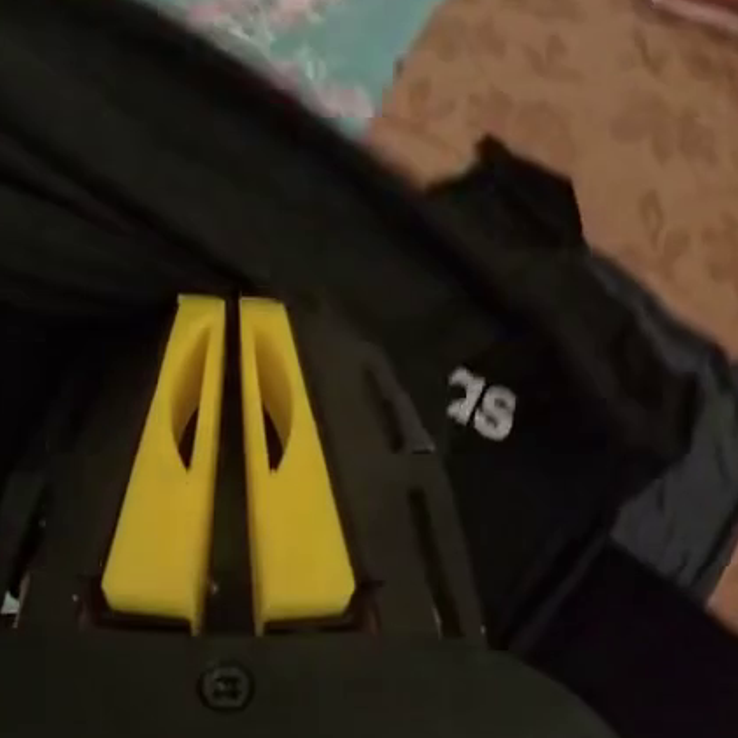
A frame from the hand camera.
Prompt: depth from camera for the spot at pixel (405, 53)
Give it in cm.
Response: Around 108.0 centimetres.

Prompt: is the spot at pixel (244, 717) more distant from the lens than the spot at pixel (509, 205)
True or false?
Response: False.

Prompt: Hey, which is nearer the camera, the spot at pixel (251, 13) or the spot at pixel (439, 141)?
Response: That would be the spot at pixel (439, 141).

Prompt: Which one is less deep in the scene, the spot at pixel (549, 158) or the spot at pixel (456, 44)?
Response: Pretty sure it's the spot at pixel (549, 158).

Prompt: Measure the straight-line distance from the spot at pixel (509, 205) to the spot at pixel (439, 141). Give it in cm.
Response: I get 22.6 centimetres.

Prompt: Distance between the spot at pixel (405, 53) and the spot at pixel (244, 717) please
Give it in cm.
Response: ~131.7 centimetres

